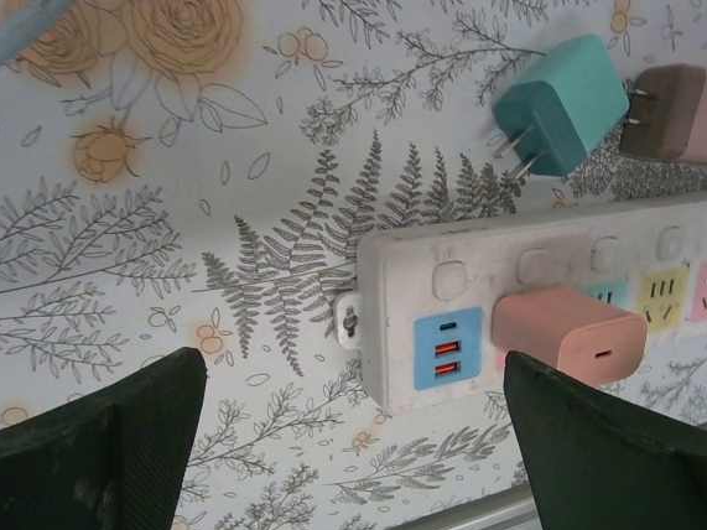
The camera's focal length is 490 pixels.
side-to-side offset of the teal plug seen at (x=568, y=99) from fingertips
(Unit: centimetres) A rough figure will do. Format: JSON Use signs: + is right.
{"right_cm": 9}
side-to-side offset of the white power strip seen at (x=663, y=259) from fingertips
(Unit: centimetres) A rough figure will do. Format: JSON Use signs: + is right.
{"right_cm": 15}
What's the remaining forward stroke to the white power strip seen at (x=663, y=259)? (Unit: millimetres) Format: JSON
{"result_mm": 90}
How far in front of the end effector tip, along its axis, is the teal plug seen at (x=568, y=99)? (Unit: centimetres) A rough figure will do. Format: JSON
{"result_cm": 11}
